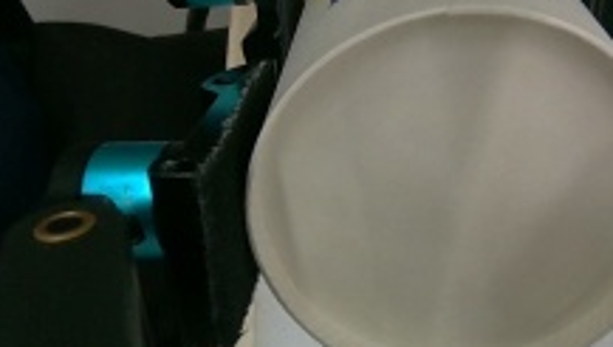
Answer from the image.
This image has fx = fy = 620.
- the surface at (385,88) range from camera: 2.7 inches.
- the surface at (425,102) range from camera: 2.7 inches.
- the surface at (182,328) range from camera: 3.3 inches.
